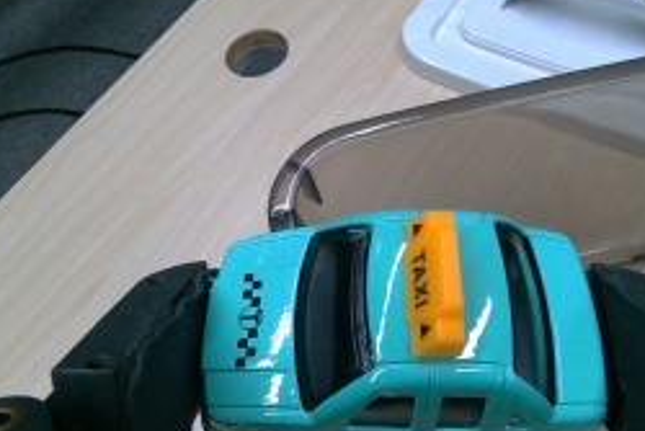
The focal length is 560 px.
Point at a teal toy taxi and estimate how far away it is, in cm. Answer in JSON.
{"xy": [401, 344], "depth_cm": 7.4}
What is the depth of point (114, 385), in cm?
6.3
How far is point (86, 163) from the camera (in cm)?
40.4
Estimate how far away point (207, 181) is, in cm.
38.2
